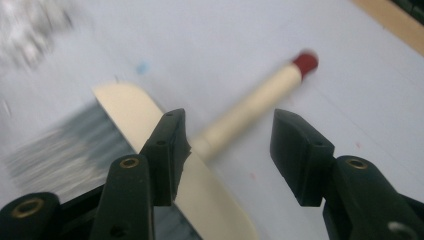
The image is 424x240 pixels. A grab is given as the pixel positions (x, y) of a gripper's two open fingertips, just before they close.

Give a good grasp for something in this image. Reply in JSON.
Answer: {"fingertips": [[281, 47], [314, 93]]}

